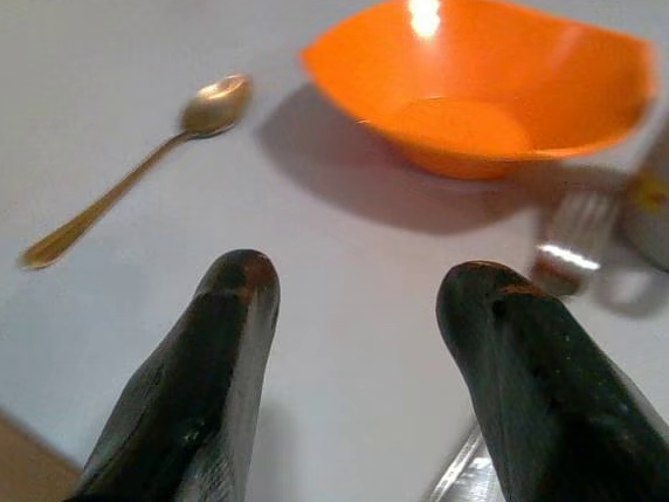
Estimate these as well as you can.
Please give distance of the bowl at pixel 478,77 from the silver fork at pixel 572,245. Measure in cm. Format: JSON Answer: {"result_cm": 14.4}
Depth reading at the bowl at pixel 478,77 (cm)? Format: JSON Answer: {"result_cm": 31.8}
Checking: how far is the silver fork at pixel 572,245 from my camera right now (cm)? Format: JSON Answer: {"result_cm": 23.1}
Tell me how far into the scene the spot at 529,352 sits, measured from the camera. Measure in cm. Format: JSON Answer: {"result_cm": 6.8}
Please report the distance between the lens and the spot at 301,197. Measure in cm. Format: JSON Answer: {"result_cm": 25.8}
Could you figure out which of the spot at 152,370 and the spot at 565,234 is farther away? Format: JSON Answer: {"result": "spot at 565,234"}
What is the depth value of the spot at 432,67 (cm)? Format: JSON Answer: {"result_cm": 31.8}
